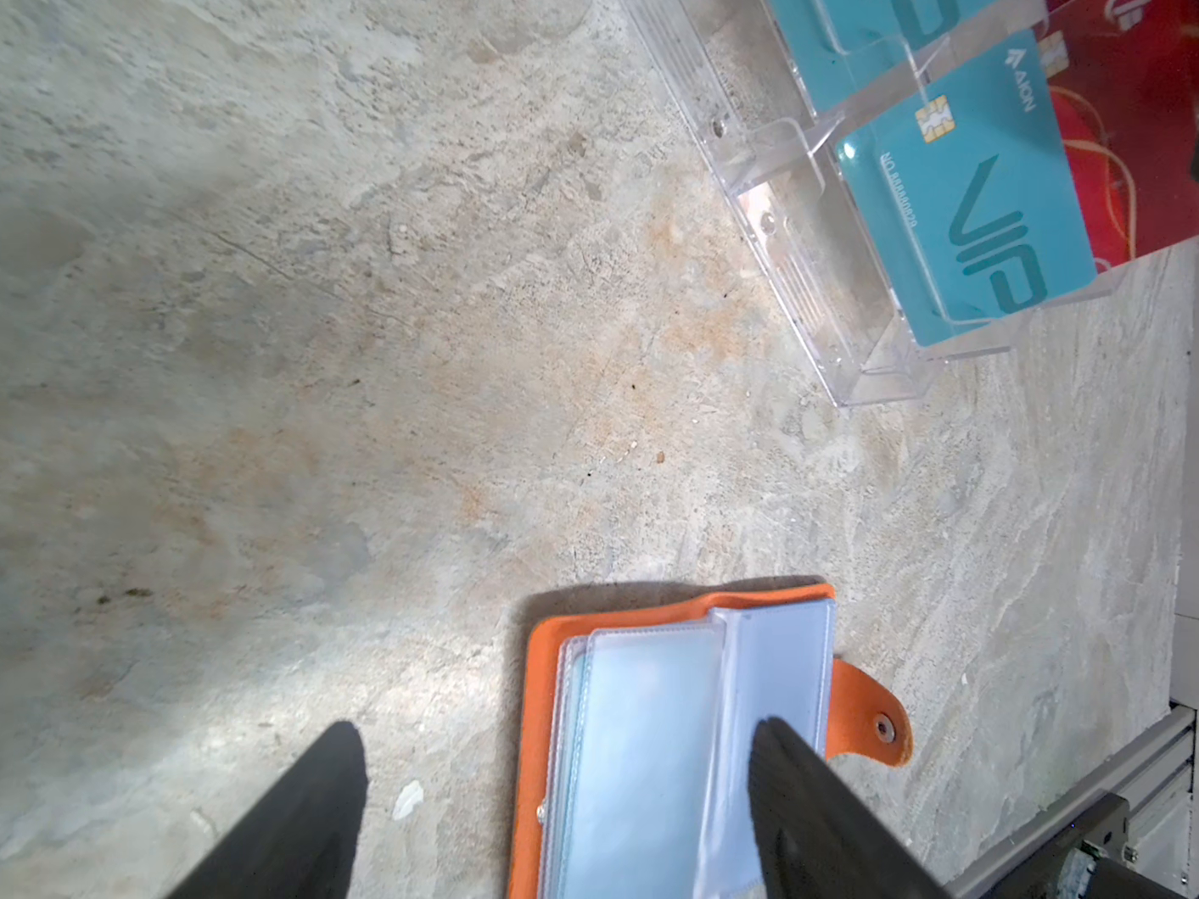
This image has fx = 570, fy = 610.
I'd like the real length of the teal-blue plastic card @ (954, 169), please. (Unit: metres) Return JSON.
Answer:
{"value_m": 0.083}
